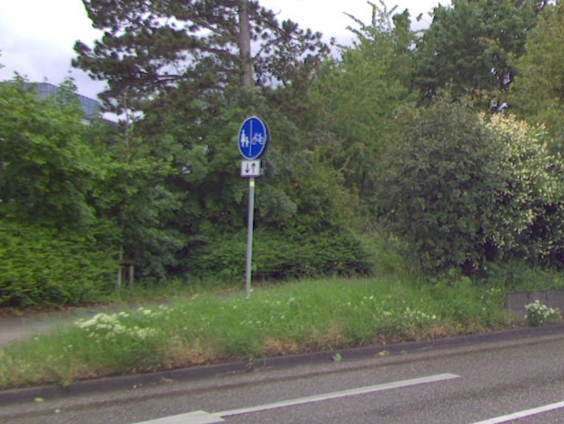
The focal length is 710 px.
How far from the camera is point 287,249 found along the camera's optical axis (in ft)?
63.5

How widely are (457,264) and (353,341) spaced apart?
508 cm

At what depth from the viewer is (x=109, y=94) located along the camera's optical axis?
23958mm

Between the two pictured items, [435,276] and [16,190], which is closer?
[435,276]

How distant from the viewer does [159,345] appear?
8.12m

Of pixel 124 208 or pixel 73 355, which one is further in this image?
pixel 124 208

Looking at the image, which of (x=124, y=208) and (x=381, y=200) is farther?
(x=124, y=208)

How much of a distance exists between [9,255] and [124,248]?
4.22 m

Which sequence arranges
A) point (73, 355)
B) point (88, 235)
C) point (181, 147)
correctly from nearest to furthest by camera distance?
point (73, 355) → point (88, 235) → point (181, 147)

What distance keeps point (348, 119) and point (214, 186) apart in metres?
11.4

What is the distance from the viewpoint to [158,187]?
16177mm

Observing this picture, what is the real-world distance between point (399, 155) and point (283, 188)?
8.26 metres

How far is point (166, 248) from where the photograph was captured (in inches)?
735

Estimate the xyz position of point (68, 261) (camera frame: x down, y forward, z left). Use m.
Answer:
(0.90, 14.53, 3.93)

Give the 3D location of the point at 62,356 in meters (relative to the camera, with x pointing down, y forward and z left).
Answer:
(1.41, 7.73, 2.16)

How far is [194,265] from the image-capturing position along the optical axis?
62.1 feet

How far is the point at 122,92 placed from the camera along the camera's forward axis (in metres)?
21.8

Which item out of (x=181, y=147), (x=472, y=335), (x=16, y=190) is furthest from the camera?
(x=181, y=147)

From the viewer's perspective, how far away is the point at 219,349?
27.9 feet

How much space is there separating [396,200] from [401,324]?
2924 mm

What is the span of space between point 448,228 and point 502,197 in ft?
3.85

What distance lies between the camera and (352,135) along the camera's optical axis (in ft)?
98.5

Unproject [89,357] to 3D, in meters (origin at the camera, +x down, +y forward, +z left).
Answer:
(1.45, 7.85, 1.93)
